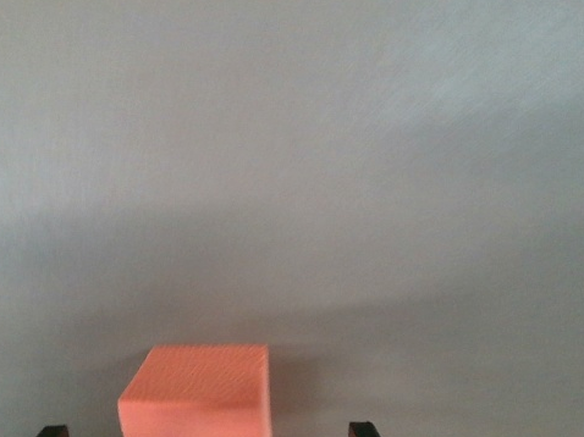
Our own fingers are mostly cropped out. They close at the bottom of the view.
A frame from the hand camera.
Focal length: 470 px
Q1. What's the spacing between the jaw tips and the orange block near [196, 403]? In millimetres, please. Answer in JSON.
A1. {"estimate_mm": 18}

